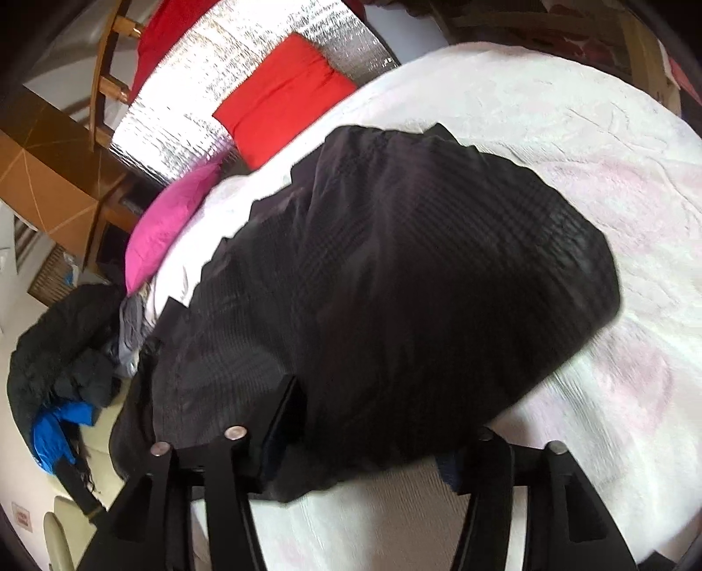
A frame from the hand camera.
Next: depth of the spot at (191, 245) minus depth of the spot at (334, 428). [millimeters]
=> 463 millimetres
Next: depth of the spot at (511, 143) minus depth of the spot at (582, 381). [millimeters]
=> 75 millimetres
Next: depth of the spot at (435, 193) minus depth of the spot at (523, 315). [millimeters]
=> 33 millimetres
What is the distance between the spot at (511, 143) and the spot at (334, 428), measured point to point (millimeters)?
=> 231 millimetres
Estimate depth: the spot at (438, 189). [millimeters]
=> 126 millimetres
Checking: how far is the spot at (523, 315) from the spot at (438, 189) (millimeters)?
=> 76 millimetres
What's the as-the-crow-flies distance from the spot at (191, 245) to the spot at (435, 193) (millimeters)?
=> 640 millimetres
